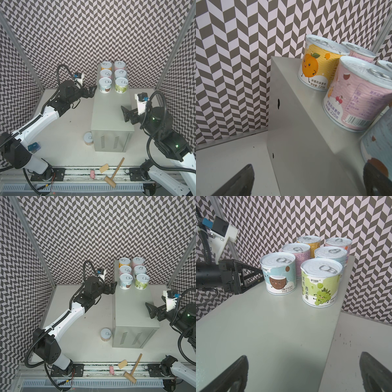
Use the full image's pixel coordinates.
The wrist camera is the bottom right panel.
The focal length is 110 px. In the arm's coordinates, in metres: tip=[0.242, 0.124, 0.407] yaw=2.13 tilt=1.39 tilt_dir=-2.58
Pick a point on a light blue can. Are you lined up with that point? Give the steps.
Light blue can: pixel (278, 275)
Spot straight below the gripper: (296, 382)
Offset right in the image ≈ -0.034 m
Offset up in the image ≈ 0.152 m
Image right, in the arm's axes = (cos(yaw), sin(yaw)) = (cos(2.13), sin(2.13)) = (-0.531, 0.848)
Image up, in the arm's axes = (-sin(yaw), cos(yaw)) = (-0.848, -0.531)
Move = offset right · image right + offset up · image up = -0.034 · (-0.531, 0.848) + 0.152 · (-0.848, -0.531) = (-0.111, -0.110) m
Goal = tip + move = (0.242, 0.124) + (-0.111, -0.110) = (0.131, 0.014) m
Distance to move = √((-0.111)² + (-0.110)²) = 0.156 m
Lined up (within 0.02 m)? 0.156 ≥ 0.02, so no
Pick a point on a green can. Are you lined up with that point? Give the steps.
Green can: pixel (320, 284)
Spot straight below the gripper: (296, 382)
Offset right in the image ≈ 0.043 m
Offset up in the image ≈ 0.111 m
Image right, in the arm's axes = (cos(yaw), sin(yaw)) = (cos(2.13), sin(2.13)) = (-0.531, 0.848)
Image up, in the arm's axes = (-sin(yaw), cos(yaw)) = (-0.848, -0.531)
Move = offset right · image right + offset up · image up = 0.043 · (-0.531, 0.848) + 0.111 · (-0.848, -0.531) = (-0.117, -0.022) m
Goal = tip + move = (0.242, 0.124) + (-0.117, -0.022) = (0.125, 0.102) m
Distance to move = √((-0.117)² + (-0.022)²) = 0.119 m
Lined up (within 0.02 m)? 0.119 ≥ 0.02, so no
